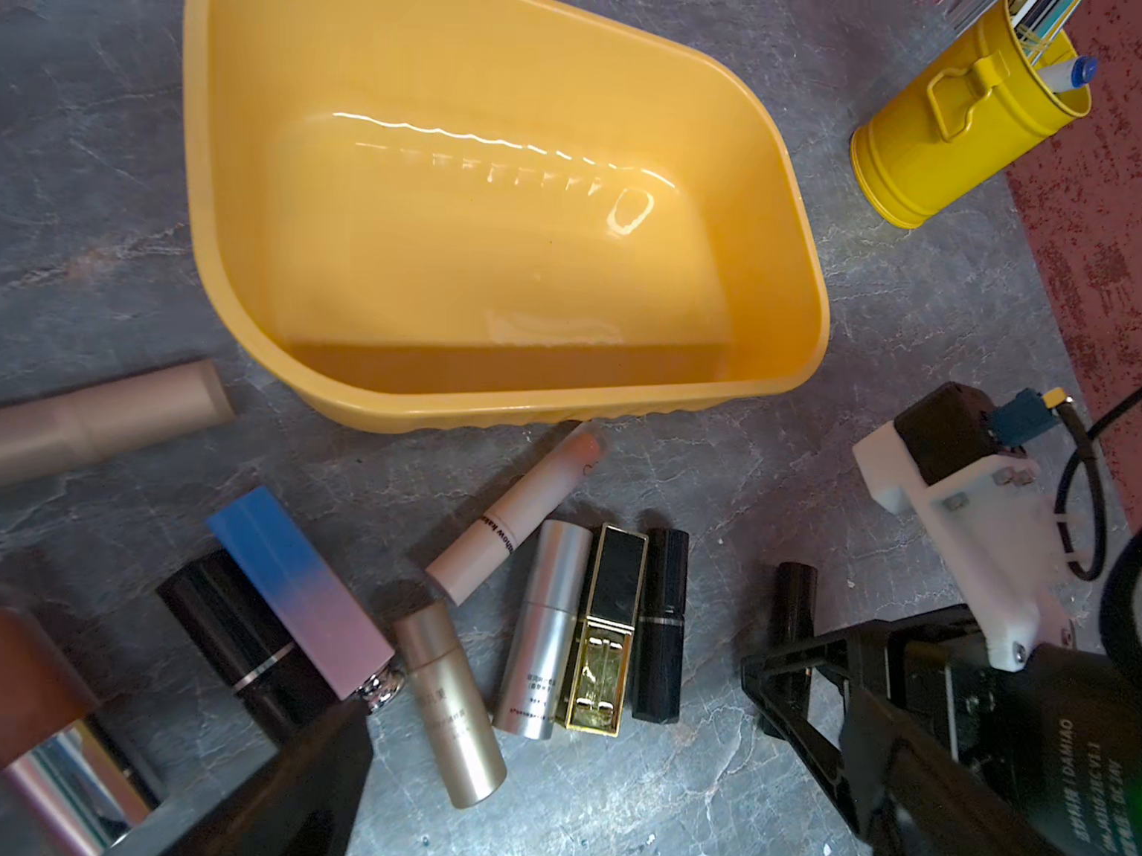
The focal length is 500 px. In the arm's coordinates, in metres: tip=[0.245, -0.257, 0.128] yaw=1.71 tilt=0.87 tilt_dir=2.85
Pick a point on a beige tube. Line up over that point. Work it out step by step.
Beige tube: at (53, 432)
Spot straight below the gripper: (470, 666)
Offset right in the picture ≈ -0.131 m
Offset up in the picture ≈ 0.067 m
Picture right, in the arm's axes = (cos(yaw), sin(yaw)) = (cos(1.71), sin(1.71)) = (-0.139, 0.990)
Picture up, in the arm's axes = (-sin(yaw), cos(yaw)) = (-0.990, -0.139)
Move = offset right · picture right + offset up · picture up = -0.131 · (-0.139, 0.990) + 0.067 · (-0.990, -0.139) = (-0.048, -0.139) m
New position = tip + move = (0.245, -0.257) + (-0.048, -0.139) = (0.197, -0.396) m
Distance to move = √((-0.048)² + (-0.139)²) = 0.147 m
Lined up before the move (within 0.02 m)? 0.147 ≥ 0.02, so no
